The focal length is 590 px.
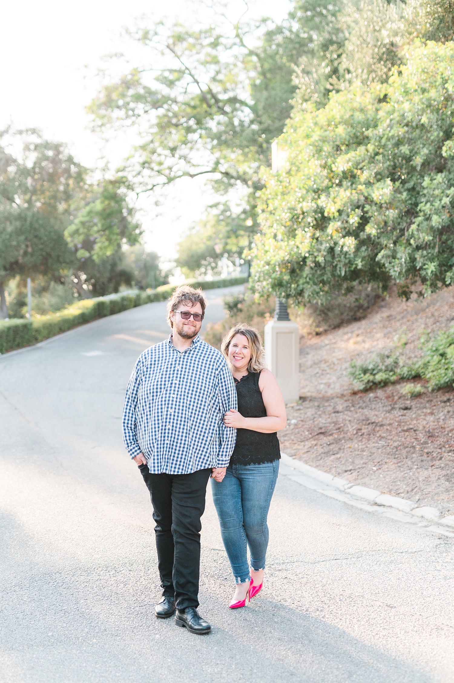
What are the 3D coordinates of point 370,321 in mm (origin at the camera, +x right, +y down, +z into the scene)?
(3995, -558, 16422)

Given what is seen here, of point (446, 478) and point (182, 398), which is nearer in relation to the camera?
point (182, 398)

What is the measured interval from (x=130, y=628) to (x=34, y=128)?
3184 cm

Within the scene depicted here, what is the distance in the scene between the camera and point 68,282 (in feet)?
134

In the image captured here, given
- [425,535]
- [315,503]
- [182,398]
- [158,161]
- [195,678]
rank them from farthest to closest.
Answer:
[158,161], [315,503], [425,535], [182,398], [195,678]

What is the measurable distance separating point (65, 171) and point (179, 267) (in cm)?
4019

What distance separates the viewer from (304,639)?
3195mm

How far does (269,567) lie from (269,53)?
16.1 metres

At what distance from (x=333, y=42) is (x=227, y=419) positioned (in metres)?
10.7

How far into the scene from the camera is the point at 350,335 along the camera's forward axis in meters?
15.8

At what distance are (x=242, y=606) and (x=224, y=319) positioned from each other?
18.3 meters

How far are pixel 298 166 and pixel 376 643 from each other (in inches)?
255

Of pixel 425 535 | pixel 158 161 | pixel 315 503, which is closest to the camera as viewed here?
pixel 425 535

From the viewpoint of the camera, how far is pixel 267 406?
3.49m

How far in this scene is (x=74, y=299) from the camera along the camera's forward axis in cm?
3816

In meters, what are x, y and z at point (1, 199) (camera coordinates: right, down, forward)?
(-11.73, -7.38, 30.56)

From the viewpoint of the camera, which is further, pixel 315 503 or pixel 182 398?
pixel 315 503

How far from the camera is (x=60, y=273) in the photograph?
3703 cm

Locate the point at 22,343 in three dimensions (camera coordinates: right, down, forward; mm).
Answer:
(-7065, 84, 20312)

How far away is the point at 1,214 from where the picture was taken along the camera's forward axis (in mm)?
29891

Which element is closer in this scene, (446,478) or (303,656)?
(303,656)

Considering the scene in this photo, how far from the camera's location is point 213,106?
19578 mm

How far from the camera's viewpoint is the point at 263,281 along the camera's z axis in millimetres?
8766
